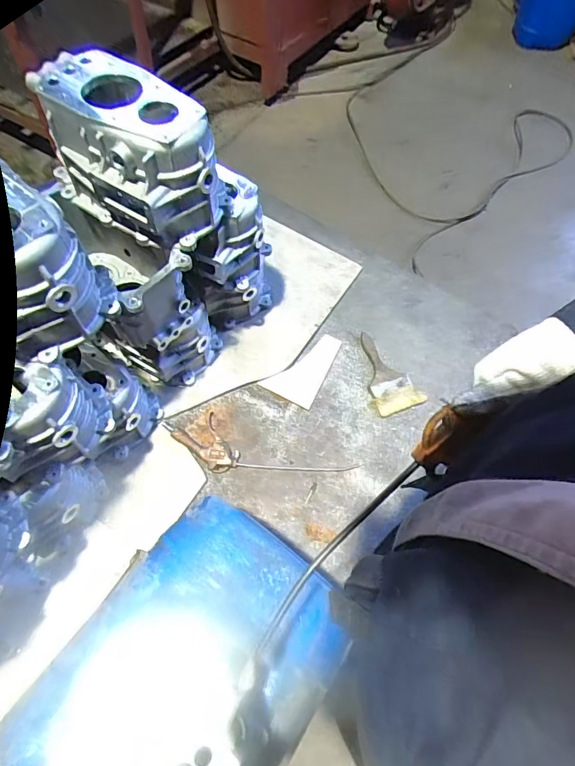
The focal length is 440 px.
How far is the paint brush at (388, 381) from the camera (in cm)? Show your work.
Opposite edges: (360, 333), (422, 404)
Physical size across the view: about 20.7 cm
Apparent size = sqrt((422 - 360)^2 + (404 - 333)^2) = 94 px
Depth = focal length * physical size / apparent size = 440 * 20.7 / 94 = 96.9 cm
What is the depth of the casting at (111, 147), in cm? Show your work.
Opposite edges: (85, 49), (171, 247)
Physical size across the view: about 31.2 cm
Apparent size = sqrt((171 - 85)^2 + (247 - 49)^2) = 216 px
Depth = focal length * physical size / apparent size = 440 * 31.2 / 216 = 63.6 cm
